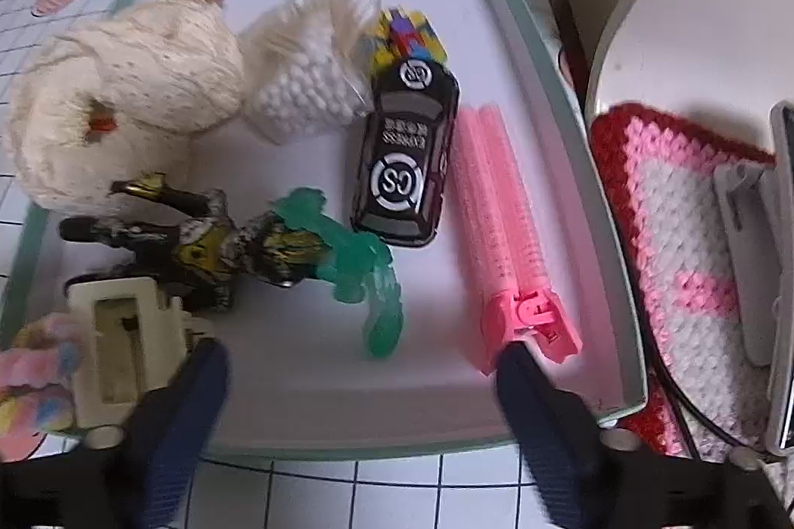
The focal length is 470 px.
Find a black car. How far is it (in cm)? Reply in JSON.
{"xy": [410, 163], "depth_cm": 15.7}
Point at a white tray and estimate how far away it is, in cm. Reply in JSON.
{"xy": [539, 51], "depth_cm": 19.9}
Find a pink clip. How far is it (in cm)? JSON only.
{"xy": [500, 203], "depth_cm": 16.3}
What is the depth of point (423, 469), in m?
0.14
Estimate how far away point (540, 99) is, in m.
0.20
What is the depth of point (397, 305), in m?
0.16
